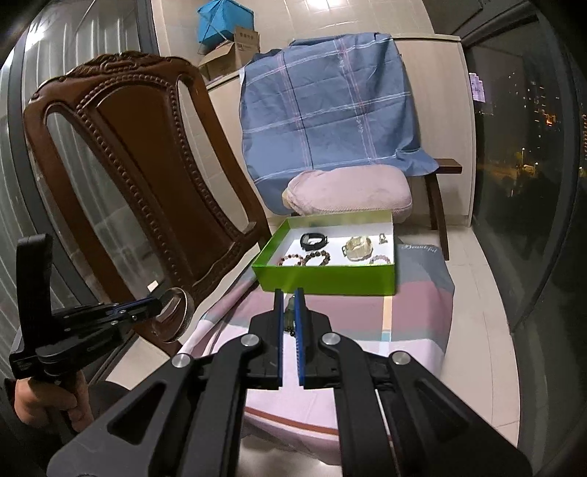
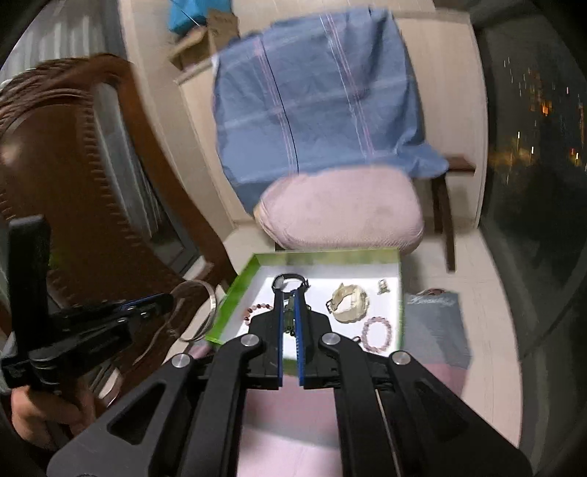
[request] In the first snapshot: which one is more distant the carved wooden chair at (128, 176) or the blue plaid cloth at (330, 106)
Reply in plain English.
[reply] The blue plaid cloth lies farther out.
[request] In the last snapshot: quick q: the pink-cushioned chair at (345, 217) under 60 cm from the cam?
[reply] yes
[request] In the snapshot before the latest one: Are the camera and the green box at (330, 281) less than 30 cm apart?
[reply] no
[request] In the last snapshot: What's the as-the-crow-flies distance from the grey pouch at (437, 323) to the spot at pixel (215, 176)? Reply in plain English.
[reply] 139.2 cm or so.
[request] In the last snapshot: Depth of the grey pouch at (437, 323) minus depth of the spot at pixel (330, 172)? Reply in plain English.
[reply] About -40.4 cm.
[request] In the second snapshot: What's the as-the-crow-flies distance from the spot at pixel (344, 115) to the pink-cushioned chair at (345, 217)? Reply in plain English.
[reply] They're about 62.8 cm apart.
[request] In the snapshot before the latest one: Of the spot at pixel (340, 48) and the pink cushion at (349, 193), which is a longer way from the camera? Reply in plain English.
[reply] The spot at pixel (340, 48) is the farther one.
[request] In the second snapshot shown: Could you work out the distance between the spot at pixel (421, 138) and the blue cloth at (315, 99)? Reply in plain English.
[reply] They're about 48.3 cm apart.
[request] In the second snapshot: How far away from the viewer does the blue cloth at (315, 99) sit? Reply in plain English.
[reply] Close to 83.5 cm.
